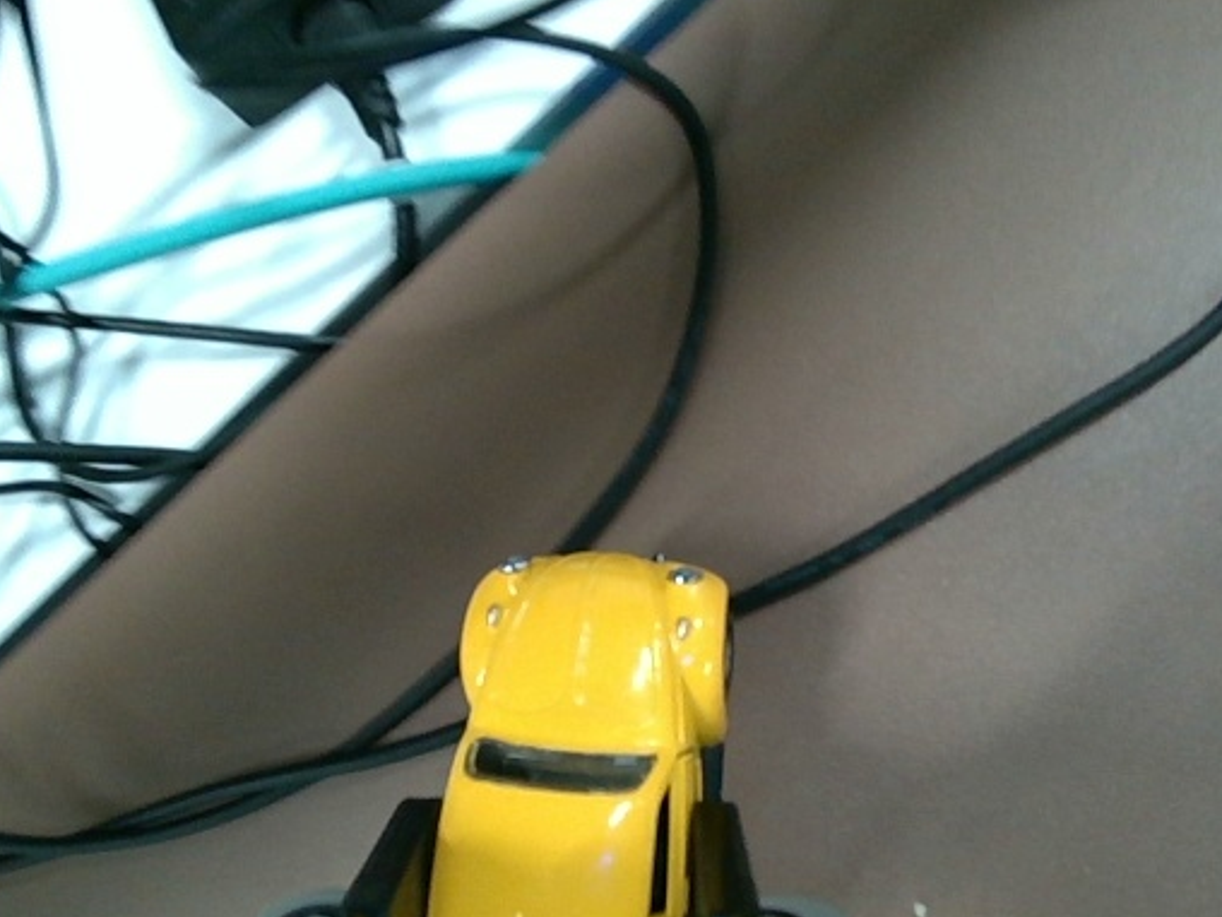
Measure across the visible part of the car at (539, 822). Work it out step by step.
True size: about 3.9 cm
Edges: (440, 815), (685, 833)
Size in the image = sqrt((685 - 440)^2 + (833 - 815)^2) = 246 px
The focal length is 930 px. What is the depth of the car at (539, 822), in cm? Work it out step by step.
Distance from the camera = focal length * true size / size in the image = 930 * 3.9 / 246 = 14.7 cm
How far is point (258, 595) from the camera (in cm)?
24.7
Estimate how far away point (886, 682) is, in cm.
20.5
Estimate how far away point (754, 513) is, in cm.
22.2
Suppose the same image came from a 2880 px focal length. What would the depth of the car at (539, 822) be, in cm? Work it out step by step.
Distance from the camera = focal length * true size / size in the image = 2880 * 3.9 / 246 = 45.7 cm
